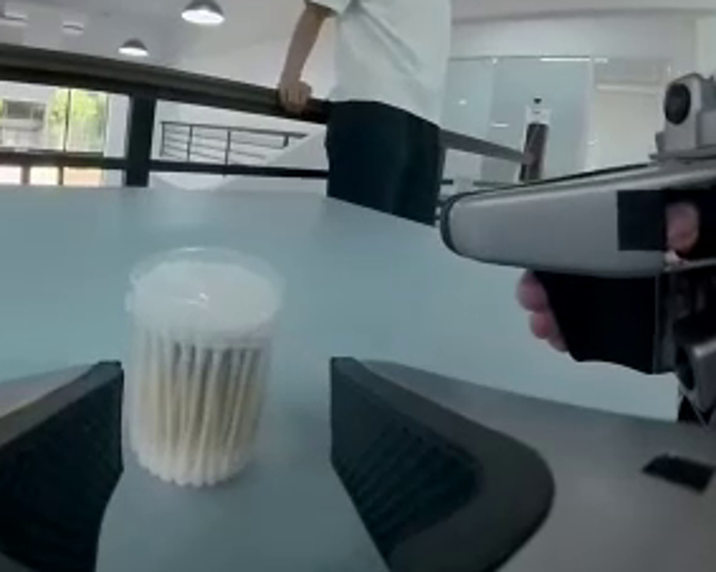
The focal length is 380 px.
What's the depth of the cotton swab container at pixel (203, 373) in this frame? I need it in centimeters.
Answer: 13.6 centimeters
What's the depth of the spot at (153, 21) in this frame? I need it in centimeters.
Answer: 492.3 centimeters
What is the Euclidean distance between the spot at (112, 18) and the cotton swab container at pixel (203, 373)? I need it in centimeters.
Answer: 730.4 centimeters
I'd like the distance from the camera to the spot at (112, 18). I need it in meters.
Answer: 4.404 meters
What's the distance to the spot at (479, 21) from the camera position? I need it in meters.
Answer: 3.244 meters
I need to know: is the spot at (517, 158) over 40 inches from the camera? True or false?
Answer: True
